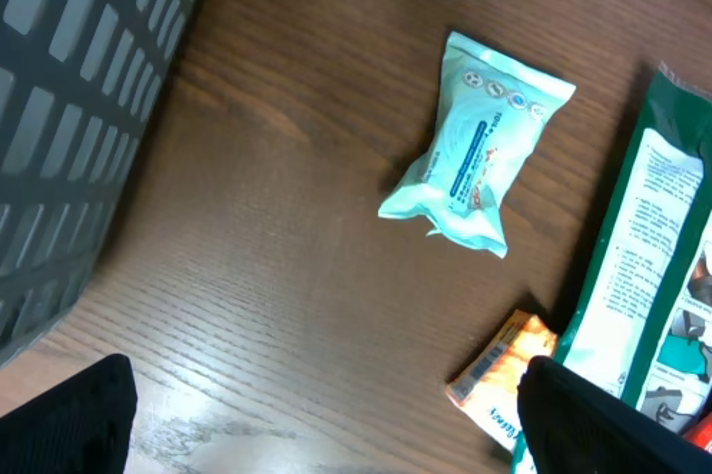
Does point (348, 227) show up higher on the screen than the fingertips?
yes
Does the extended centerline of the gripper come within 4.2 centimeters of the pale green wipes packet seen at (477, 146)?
no
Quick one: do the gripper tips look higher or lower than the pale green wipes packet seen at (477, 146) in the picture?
lower
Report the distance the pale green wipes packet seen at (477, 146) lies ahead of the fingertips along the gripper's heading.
19.5 centimeters
